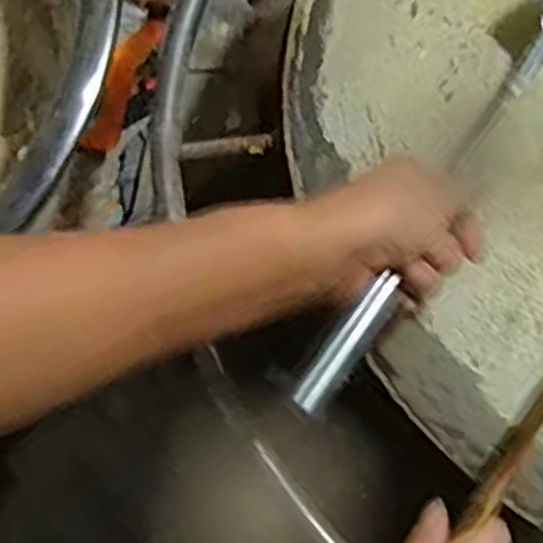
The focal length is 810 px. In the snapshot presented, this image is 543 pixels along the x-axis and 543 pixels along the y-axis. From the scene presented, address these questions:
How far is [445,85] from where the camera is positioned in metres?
0.522

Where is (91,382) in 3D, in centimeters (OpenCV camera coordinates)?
(-7.5, 4.7, 35.1)

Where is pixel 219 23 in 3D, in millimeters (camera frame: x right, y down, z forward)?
(-48, -236, 781)

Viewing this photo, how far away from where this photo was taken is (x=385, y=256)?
15.26 inches

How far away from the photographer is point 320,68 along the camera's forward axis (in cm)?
54.0

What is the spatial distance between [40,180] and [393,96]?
0.251 meters

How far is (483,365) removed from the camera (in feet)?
1.551

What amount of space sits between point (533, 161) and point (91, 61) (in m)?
0.323

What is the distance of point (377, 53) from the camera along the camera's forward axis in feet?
1.759

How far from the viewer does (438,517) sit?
42.7 cm

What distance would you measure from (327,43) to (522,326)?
0.229m

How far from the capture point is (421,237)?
393 millimetres

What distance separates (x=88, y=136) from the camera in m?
0.758

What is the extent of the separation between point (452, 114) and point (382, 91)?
0.048 m

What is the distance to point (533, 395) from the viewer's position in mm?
459

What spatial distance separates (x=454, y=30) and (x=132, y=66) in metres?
0.348

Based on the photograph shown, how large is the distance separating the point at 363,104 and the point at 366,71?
23 mm

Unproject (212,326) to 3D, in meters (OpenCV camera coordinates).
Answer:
(-0.026, 0.025, 0.372)

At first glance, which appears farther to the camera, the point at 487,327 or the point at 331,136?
the point at 331,136
